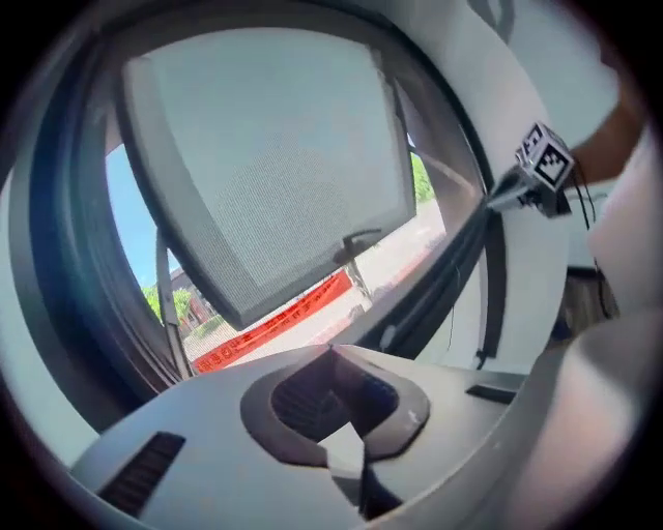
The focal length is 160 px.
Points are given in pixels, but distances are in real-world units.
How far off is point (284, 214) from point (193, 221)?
0.699 feet

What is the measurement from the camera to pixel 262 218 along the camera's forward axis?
0.353m

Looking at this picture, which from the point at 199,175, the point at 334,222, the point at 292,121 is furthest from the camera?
the point at 334,222

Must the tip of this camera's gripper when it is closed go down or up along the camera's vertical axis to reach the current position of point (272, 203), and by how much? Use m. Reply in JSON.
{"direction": "up", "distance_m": 0.202}

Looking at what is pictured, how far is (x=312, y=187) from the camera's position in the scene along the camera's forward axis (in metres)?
0.395

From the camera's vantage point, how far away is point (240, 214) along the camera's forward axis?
0.321 metres

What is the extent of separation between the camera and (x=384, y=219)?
23.20 inches

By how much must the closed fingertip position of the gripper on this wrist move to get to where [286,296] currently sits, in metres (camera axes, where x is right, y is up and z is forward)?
(-0.135, -0.037, 0.313)

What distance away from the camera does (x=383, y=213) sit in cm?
57.6

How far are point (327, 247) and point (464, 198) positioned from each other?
53.5 centimetres

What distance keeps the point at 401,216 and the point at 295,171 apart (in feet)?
1.578

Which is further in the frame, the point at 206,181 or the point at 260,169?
the point at 260,169

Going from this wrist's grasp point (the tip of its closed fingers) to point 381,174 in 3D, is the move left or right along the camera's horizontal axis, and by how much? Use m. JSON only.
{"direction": "right", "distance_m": 0.173}

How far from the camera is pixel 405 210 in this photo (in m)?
0.641

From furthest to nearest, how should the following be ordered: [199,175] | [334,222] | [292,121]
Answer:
[334,222], [292,121], [199,175]

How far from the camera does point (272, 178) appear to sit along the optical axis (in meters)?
0.333

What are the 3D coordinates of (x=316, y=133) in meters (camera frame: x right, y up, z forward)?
(-0.041, 0.351, 0.344)

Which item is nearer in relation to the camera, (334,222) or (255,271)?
(255,271)

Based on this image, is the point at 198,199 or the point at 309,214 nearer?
the point at 198,199

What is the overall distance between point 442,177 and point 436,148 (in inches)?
4.44

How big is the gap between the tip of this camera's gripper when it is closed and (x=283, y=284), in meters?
0.360

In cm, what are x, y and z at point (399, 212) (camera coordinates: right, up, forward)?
(29.1, 22.4, 62.8)

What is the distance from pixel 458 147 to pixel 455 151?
2.0 cm

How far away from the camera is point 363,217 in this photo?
52.6cm

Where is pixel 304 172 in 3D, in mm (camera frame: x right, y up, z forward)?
(-72, 239, 368)

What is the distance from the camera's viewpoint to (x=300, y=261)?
1.468ft
